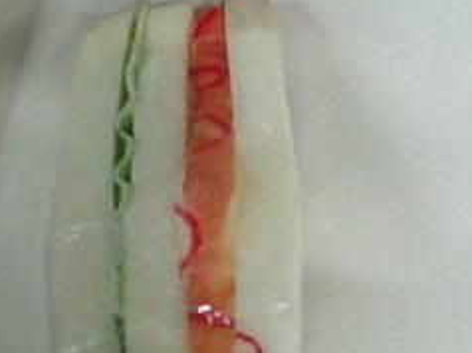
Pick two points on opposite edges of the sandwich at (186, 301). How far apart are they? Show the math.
Actual size ~ 5.0 cm
Endpoints: (50, 301), (300, 301)
Apparent size = 300 - 50 = 250 px
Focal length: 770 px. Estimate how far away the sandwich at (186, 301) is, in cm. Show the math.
Distance from the camera = focal length * actual size / apparent size = 770 * 5.0 / 250 = 15.4 cm
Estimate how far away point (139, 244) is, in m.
0.157
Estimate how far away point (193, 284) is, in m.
0.152
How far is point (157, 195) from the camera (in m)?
0.162
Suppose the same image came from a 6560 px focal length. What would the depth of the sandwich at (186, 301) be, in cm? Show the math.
Distance from the camera = focal length * actual size / apparent size = 6560 * 5.0 / 250 = 131.2 cm
